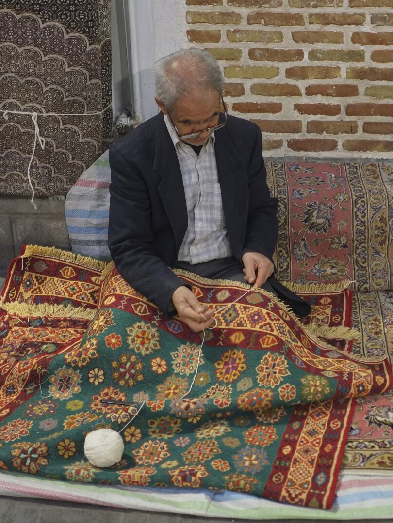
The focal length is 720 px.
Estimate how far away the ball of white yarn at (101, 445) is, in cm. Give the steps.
Opposite edges: (83, 447), (124, 447)
Actual span ≈ 15.6 cm
Span in the image = 124 − 83 = 41 px
Distance from the camera = focal length × actual span / span in the image = 720 × 15.6 / 41 = 274.0 cm
